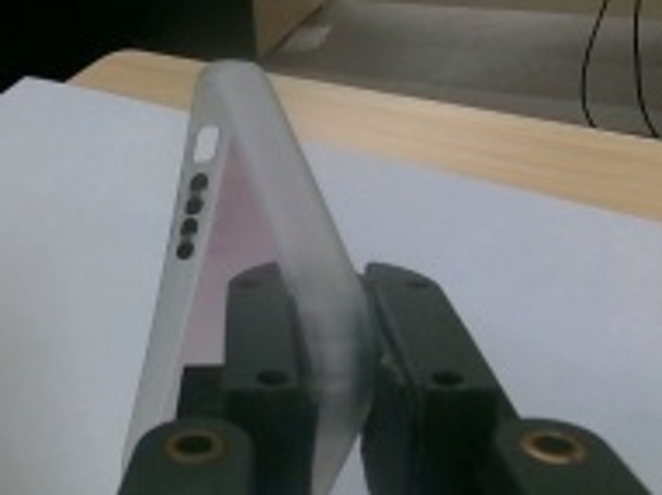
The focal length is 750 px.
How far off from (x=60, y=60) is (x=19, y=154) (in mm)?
636

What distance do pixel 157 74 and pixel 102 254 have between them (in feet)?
0.852

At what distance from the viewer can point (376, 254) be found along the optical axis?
0.399 meters

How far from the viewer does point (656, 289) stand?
1.165 feet

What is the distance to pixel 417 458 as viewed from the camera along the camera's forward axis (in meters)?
0.077

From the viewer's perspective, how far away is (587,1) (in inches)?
57.26

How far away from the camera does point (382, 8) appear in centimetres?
215.9

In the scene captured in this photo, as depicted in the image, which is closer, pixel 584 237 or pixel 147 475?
pixel 147 475

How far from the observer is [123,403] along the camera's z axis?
13.43 inches

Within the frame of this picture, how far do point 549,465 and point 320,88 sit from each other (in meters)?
0.532

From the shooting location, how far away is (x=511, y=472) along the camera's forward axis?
0.068 meters

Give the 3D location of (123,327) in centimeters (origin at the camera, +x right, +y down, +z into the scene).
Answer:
(-10.8, 4.1, 37.9)

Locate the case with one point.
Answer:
[251, 244]

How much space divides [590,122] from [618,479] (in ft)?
5.318

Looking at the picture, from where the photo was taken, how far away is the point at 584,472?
6.8 centimetres

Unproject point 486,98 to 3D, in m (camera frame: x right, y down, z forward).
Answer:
(0.349, -0.338, 1.773)

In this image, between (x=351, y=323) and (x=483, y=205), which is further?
(x=483, y=205)

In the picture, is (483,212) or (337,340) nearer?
(337,340)
